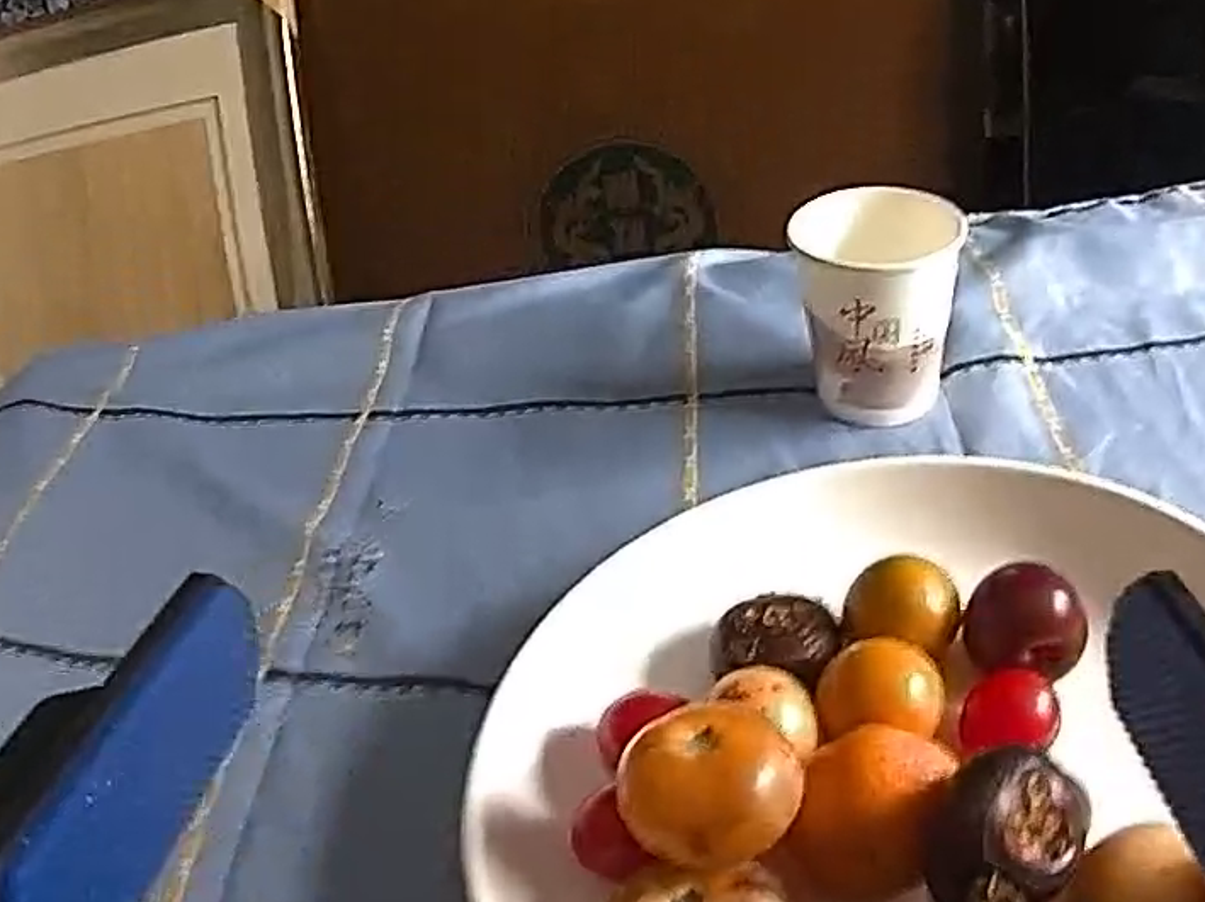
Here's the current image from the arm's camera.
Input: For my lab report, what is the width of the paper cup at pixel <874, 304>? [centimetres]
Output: 6.1 cm.
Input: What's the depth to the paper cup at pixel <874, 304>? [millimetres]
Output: 408 mm.
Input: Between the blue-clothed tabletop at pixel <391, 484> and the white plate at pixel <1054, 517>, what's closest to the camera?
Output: The white plate.
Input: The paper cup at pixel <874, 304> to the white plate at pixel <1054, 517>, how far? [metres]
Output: 0.112 m.
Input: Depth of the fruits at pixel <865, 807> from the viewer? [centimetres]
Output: 23.1 cm.
